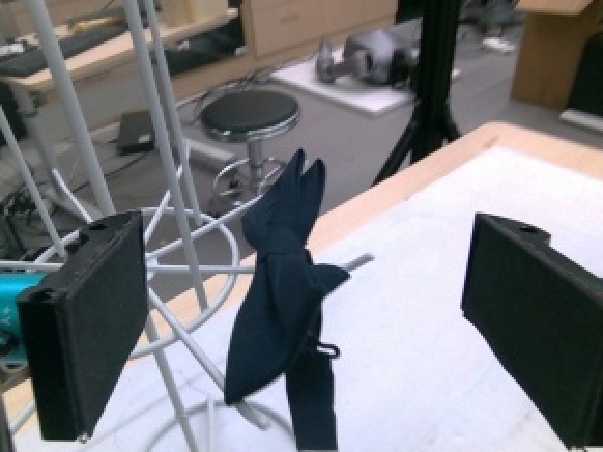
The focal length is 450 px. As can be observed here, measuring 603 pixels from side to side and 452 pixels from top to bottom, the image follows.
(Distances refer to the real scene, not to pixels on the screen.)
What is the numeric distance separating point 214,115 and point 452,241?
3.392 ft

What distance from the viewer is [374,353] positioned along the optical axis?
1.308 feet

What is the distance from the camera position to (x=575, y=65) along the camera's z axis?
6.560ft

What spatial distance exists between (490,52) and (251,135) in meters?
2.18

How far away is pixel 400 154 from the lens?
153.3 centimetres

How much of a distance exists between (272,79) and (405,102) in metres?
0.85

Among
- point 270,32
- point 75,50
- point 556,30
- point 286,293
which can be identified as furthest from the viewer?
point 270,32

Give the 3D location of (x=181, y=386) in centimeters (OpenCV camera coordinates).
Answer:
(-10.3, 13.7, 37.8)

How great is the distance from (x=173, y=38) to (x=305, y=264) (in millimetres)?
1431

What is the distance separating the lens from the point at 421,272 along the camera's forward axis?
47.4cm

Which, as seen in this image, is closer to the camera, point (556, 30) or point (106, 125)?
point (556, 30)

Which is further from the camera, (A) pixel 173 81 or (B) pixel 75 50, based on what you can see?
(A) pixel 173 81

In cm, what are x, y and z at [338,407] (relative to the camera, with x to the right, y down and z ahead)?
(2.8, 14.2, 36.0)

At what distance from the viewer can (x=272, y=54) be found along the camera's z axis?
9.446 feet

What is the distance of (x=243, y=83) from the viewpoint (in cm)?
270.5

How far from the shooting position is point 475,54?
282.9cm

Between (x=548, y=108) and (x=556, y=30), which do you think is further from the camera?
(x=548, y=108)

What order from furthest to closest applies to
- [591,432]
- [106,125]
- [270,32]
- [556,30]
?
[270,32] > [106,125] > [556,30] > [591,432]

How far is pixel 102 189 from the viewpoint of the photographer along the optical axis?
0.566 ft

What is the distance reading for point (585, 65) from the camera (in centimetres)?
195.8

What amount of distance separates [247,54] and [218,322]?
102.94 inches

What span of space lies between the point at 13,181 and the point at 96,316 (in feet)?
7.48

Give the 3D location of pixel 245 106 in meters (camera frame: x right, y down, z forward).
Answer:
(-0.179, -0.378, 1.405)
